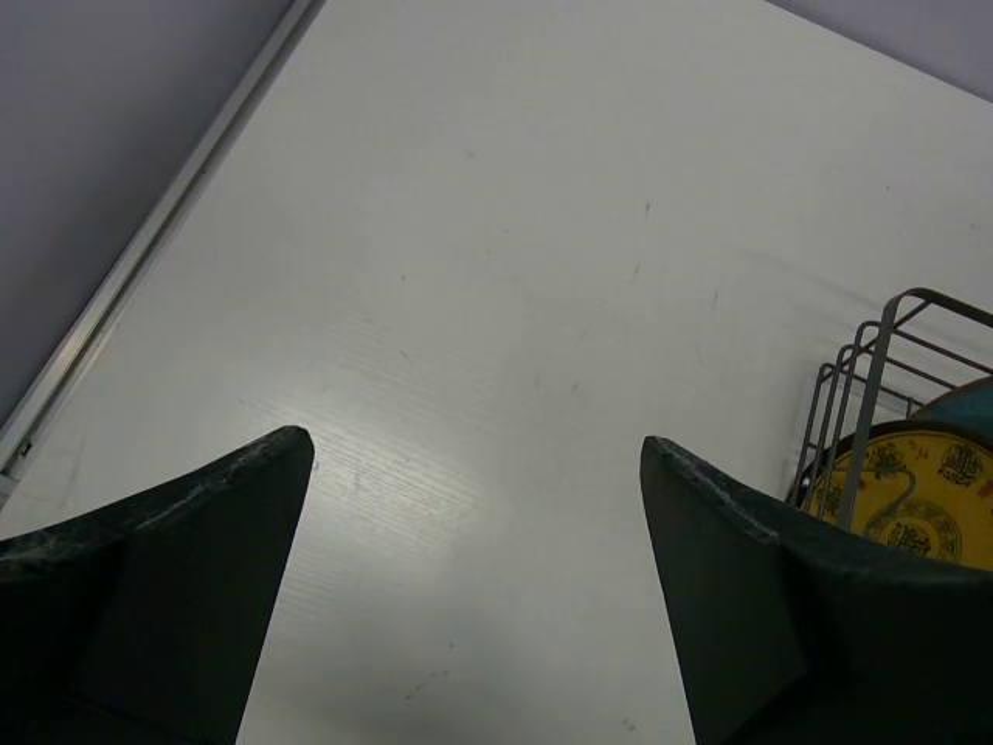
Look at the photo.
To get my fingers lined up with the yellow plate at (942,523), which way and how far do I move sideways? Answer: 25.8 cm to the right to line up with the yellow plate at (942,523).
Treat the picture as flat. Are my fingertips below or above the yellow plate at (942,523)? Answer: In the picture, the fingertips are above the yellow plate at (942,523).
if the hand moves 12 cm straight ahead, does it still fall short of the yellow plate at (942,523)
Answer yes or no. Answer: No
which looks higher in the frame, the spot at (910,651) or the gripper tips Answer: The gripper tips are higher in the frame.
